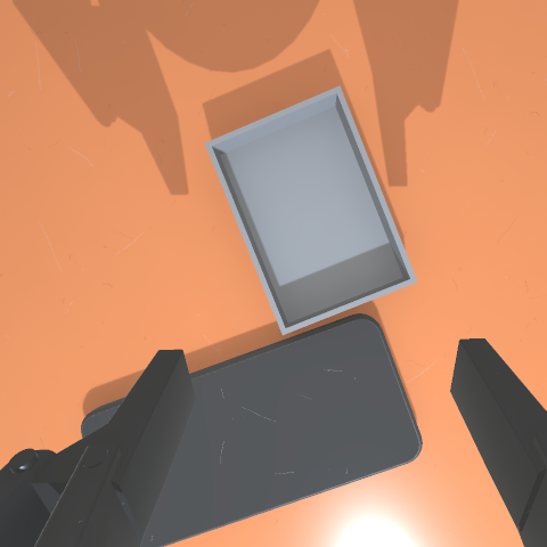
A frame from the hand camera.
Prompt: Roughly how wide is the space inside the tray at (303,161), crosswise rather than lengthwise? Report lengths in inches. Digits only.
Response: 2.3

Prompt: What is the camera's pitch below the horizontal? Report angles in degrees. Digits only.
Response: 82

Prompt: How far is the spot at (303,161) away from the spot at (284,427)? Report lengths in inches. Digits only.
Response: 4.8

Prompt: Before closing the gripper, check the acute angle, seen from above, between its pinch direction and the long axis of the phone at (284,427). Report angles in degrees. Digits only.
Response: 18

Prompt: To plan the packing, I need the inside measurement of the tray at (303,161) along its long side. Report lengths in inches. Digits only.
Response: 3.3

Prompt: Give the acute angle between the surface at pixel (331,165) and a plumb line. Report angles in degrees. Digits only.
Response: 90

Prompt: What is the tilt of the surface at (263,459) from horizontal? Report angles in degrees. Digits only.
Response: 0

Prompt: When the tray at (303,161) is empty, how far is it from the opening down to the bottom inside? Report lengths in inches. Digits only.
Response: 0.5

